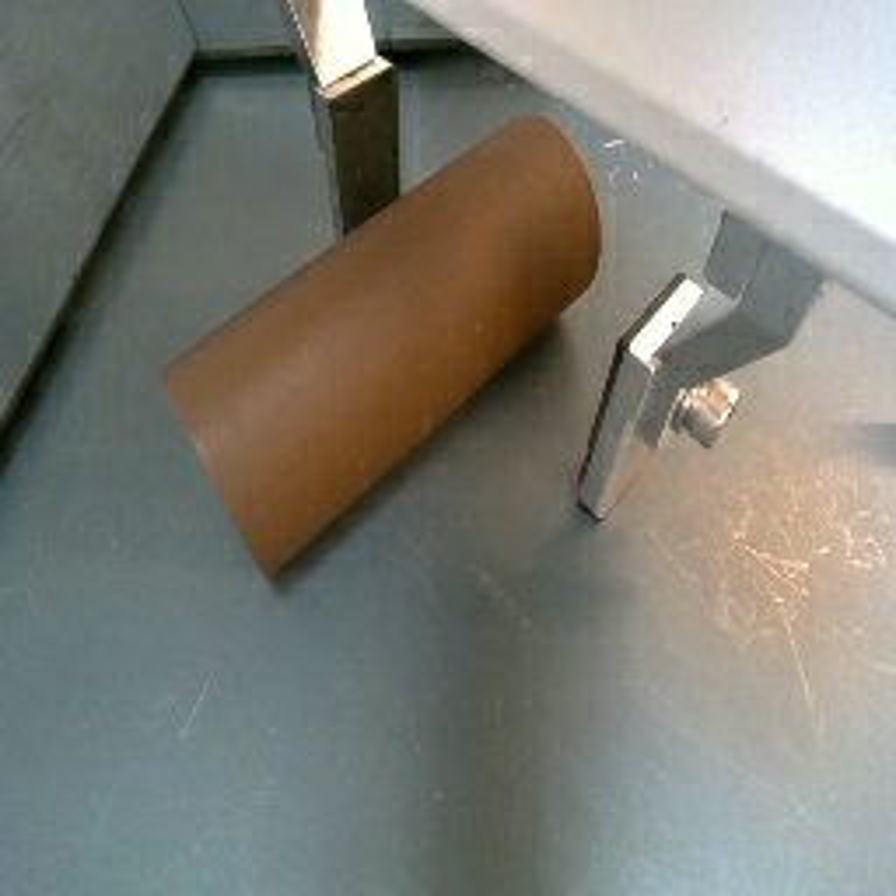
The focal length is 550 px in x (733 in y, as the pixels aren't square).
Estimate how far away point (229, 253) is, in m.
0.183
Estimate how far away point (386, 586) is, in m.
0.126
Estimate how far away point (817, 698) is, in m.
0.109
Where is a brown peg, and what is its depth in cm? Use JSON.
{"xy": [393, 341], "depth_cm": 11.3}
